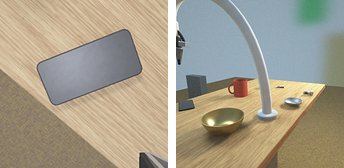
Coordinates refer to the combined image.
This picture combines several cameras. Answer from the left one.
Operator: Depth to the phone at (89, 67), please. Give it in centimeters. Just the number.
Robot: 30.5
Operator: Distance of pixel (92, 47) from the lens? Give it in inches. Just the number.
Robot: 11.8
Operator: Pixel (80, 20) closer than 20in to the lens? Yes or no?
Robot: yes
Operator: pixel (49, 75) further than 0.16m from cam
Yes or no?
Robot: yes
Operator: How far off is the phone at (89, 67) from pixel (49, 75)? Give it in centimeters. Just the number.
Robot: 6.4
